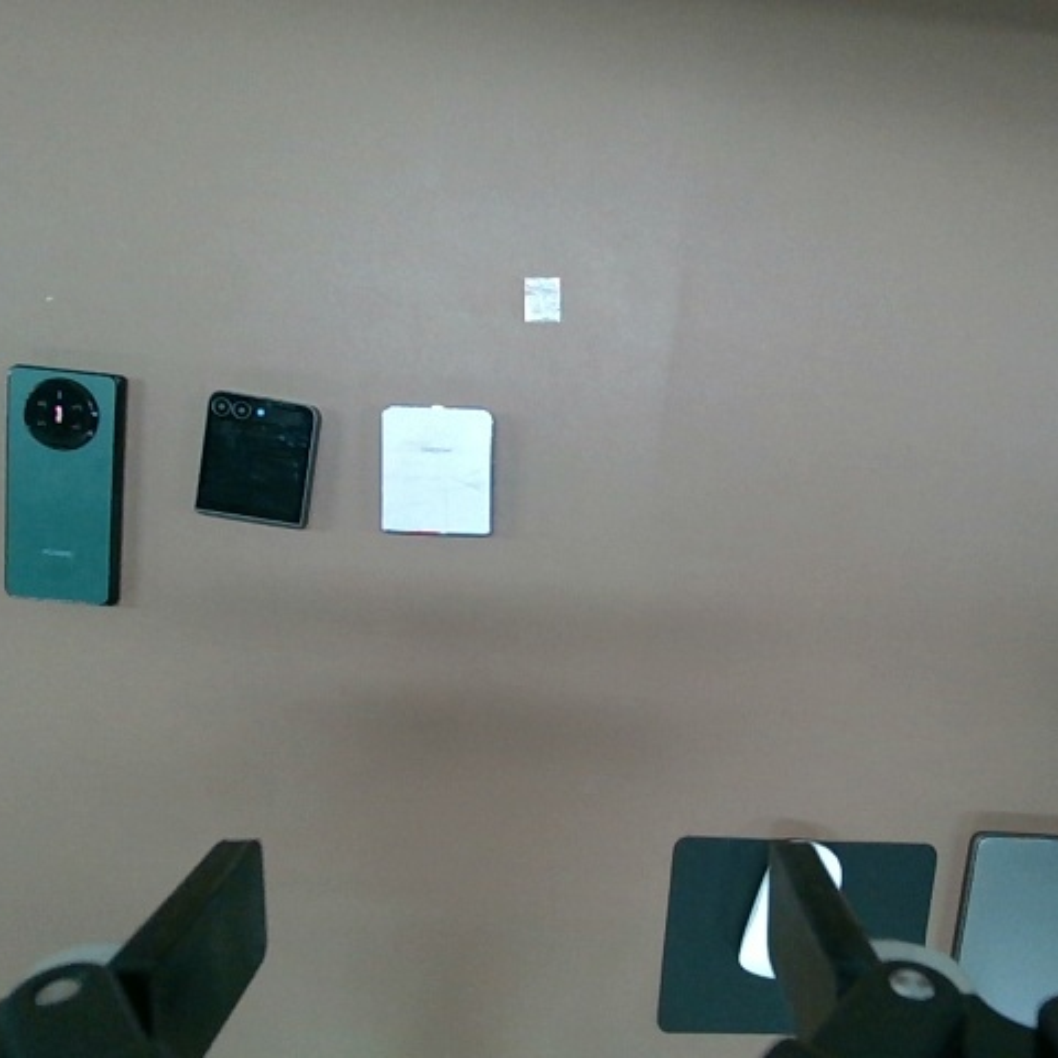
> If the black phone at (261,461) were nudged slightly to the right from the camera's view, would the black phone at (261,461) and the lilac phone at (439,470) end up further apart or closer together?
closer together
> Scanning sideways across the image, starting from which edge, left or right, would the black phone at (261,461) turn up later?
right
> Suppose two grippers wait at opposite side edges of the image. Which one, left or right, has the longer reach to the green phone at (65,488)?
right
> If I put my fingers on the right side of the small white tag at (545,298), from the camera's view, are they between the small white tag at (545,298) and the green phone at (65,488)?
no
